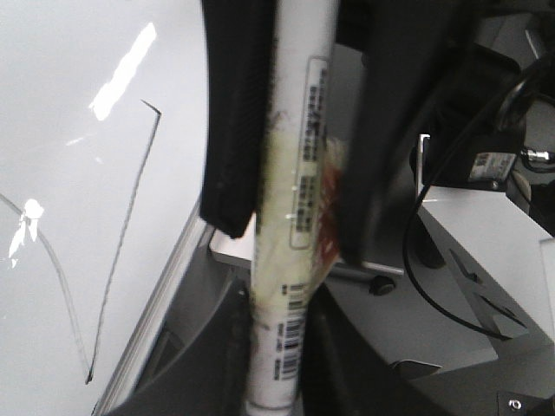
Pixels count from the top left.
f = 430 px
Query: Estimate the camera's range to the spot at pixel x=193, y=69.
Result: Somewhere near 45.0 centimeters.
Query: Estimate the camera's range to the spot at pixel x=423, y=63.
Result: Somewhere near 7.7 centimeters.
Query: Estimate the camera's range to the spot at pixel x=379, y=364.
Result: Somewhere near 7.6 centimeters.
